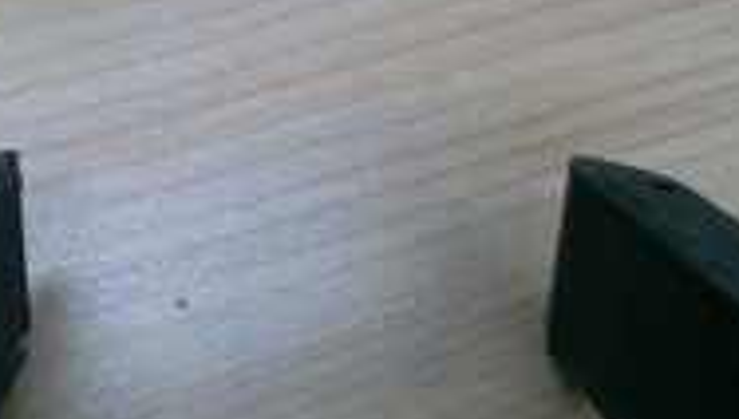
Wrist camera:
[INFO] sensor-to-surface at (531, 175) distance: 126 millimetres
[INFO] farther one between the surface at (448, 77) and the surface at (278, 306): the surface at (448, 77)
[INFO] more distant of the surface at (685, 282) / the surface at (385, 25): the surface at (385, 25)
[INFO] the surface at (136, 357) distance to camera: 104 millimetres
